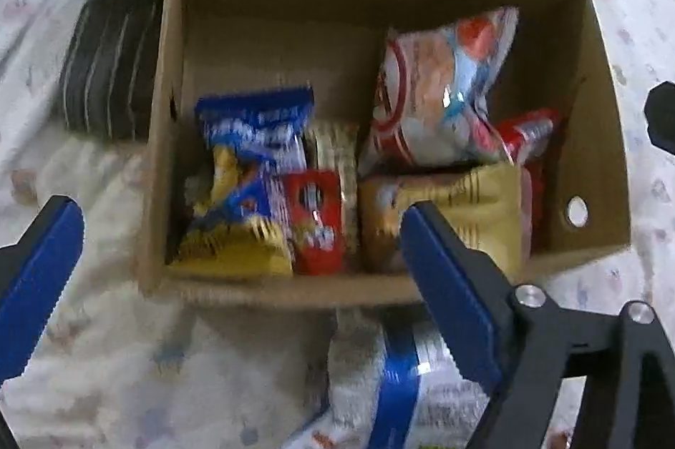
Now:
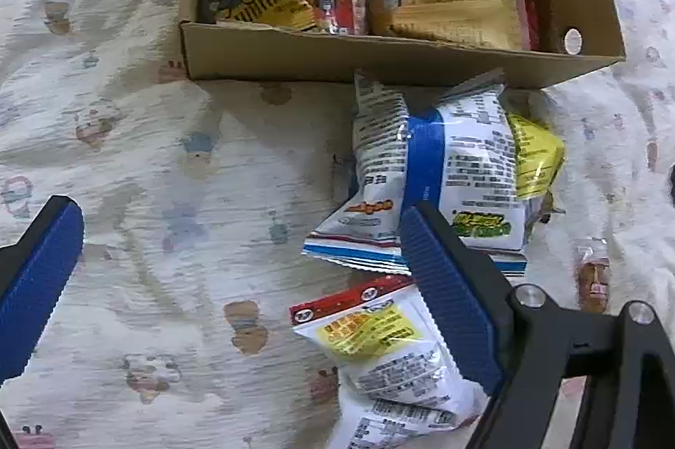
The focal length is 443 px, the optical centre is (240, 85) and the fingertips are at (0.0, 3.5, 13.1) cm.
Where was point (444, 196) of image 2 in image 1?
[411, 434]
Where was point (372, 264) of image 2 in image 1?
out of view
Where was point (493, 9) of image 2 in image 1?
[495, 217]
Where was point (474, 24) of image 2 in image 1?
[473, 232]
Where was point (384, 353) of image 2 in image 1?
out of view
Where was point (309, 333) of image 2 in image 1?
out of view
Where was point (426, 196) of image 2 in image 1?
[393, 435]
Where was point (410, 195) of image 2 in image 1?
[377, 436]
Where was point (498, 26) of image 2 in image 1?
[498, 235]
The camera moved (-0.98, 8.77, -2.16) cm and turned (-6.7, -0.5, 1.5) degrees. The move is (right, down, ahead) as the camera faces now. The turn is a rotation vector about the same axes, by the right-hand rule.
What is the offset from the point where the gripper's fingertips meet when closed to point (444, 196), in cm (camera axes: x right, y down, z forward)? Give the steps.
Same point in image 1: (411, 434)
Lens distortion: too large to triangulate
Estimated depth ≈ 17.4 cm
Right of the camera ≈ 8.9 cm
Down from the camera ≈ 4.9 cm
Offset = (right, down, depth) − fingertips = (8.9, 4.9, 17.4) − (0.0, 3.5, 13.1) = (8.9, 1.4, 4.3) cm
Would closing now pinch that exact spot? no
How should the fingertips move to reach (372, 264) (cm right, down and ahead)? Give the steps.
Same point in image 1: out of view, so can't triangulate
Estimated depth ≈ 18.3 cm
Right of the camera ≈ 6.0 cm
Down from the camera ≈ 8.1 cm
Offset = (right, down, depth) − fingertips = (6.0, 8.1, 18.3) − (0.0, 3.5, 13.1) = (6.0, 4.6, 5.2) cm
Would closing now pinch that exact spot? no
